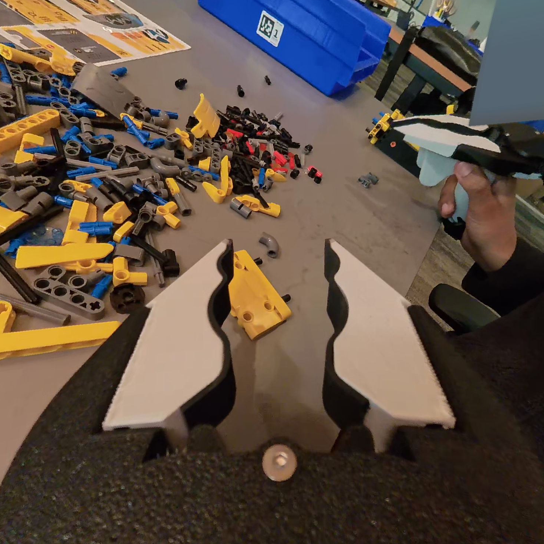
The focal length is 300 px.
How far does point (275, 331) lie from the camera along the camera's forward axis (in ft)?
0.591

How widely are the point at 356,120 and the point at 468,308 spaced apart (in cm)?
33.7

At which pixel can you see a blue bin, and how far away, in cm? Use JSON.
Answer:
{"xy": [291, 21], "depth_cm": 44.1}

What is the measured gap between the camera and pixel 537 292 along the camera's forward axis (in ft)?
1.055

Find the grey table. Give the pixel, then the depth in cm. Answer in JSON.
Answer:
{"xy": [349, 225], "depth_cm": 28.4}

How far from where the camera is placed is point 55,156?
0.600ft

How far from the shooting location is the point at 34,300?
0.135m

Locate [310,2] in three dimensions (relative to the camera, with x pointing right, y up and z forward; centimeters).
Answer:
(5.5, 37.5, 41.5)

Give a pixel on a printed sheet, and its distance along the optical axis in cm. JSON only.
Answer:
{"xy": [61, 21], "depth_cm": 29.2}

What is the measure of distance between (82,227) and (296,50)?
460 millimetres

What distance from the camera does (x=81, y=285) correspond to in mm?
143

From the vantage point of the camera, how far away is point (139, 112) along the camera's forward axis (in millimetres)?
244

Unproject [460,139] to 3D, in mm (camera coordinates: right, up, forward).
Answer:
(184, 128, 284)

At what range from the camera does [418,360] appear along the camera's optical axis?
0.243 ft

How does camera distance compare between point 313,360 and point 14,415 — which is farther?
point 313,360

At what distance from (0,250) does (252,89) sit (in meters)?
0.339

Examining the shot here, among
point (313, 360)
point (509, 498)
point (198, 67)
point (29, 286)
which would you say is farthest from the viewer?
point (198, 67)

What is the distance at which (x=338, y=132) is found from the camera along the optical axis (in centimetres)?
41.3

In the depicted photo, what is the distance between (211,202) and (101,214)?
7.3 centimetres

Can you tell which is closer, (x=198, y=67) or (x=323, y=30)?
(x=198, y=67)
